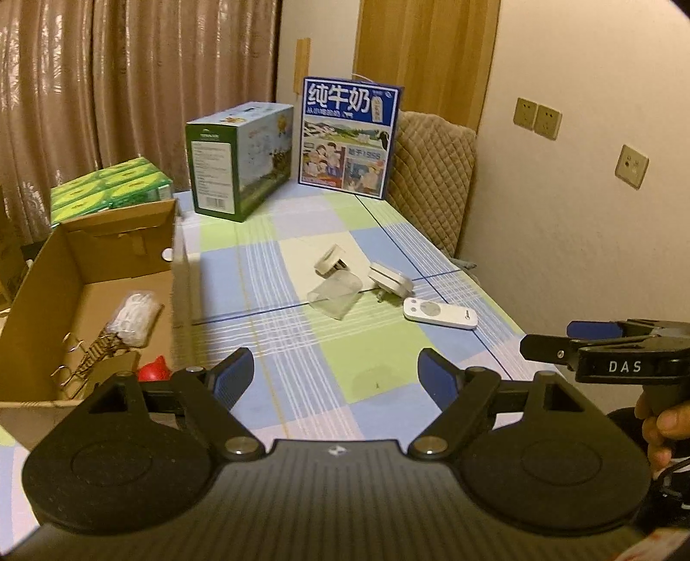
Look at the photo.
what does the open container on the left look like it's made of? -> it looks like it's made of brown cardboard.
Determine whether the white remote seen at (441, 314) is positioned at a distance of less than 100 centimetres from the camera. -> yep
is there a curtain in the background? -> yes, there's a shiny brownish curtain at the back left.
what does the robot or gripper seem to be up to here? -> sorting small items on a table
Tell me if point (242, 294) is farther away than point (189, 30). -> nope
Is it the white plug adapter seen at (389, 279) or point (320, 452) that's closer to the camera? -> point (320, 452)
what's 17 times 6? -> 17 times 6 is 102.
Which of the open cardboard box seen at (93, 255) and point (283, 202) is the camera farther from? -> point (283, 202)
